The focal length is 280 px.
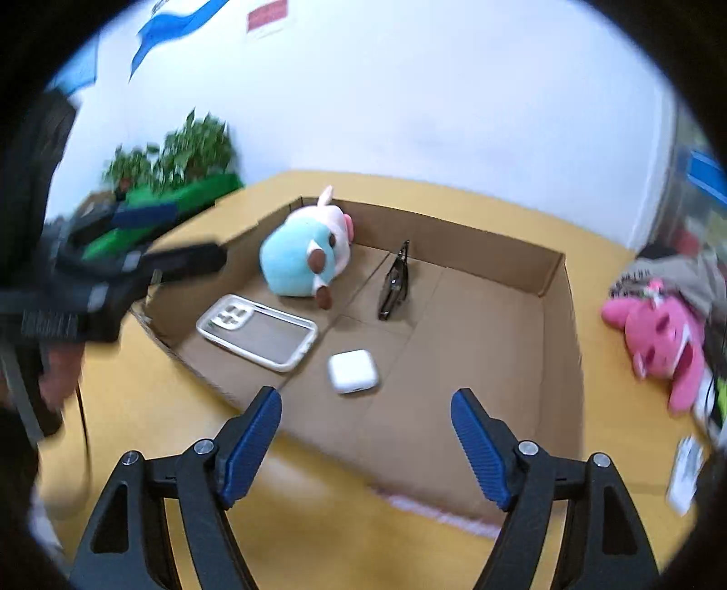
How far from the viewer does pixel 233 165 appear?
3.698 ft

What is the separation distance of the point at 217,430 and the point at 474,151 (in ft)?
2.997

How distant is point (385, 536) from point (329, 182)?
920 mm

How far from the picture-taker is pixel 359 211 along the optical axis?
1.431 ft

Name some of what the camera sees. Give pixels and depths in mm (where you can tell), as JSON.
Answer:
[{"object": "shallow cardboard box", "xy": [559, 317], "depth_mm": 278}, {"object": "pink plush", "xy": [659, 336]}, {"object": "white earbud case", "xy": [353, 371], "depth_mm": 265}, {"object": "clear phone case", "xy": [256, 331]}, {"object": "potted plant", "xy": [182, 149], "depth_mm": 890}]

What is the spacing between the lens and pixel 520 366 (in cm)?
28.6

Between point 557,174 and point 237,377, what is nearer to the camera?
point 237,377

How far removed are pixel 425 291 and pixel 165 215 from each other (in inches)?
12.96

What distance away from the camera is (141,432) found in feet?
0.712

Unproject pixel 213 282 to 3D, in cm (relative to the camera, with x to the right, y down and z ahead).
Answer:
(-21.5, -4.4, 35.1)

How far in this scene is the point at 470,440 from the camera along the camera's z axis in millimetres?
93

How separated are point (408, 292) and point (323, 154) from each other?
82.5cm

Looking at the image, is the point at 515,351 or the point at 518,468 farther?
the point at 515,351

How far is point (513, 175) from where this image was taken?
0.693 metres

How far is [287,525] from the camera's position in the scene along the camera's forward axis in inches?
6.79

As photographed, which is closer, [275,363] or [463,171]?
[275,363]

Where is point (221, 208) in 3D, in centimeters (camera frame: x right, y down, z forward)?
(-43.1, -31.7, 71.3)

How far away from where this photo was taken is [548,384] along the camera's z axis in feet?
0.810
